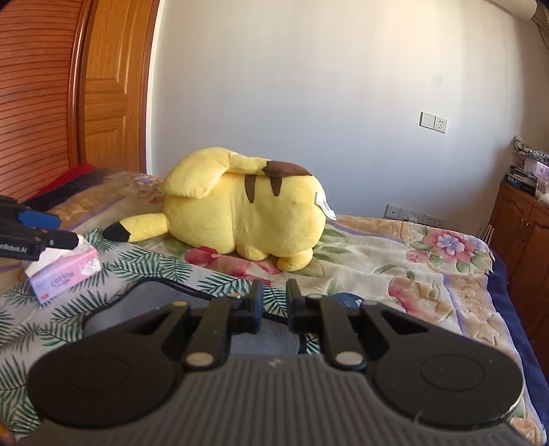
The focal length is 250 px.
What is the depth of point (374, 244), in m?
0.66
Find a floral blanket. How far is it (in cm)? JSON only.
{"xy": [429, 273], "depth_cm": 54.9}
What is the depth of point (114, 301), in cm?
33.6
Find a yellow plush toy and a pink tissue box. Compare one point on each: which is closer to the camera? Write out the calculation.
Yellow plush toy: pixel (227, 202), depth ≈ 53.1 cm
Pink tissue box: pixel (63, 262), depth ≈ 32.3 cm
Depths: 32.3 < 53.1
Closer to the camera: pink tissue box
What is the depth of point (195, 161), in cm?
51.6
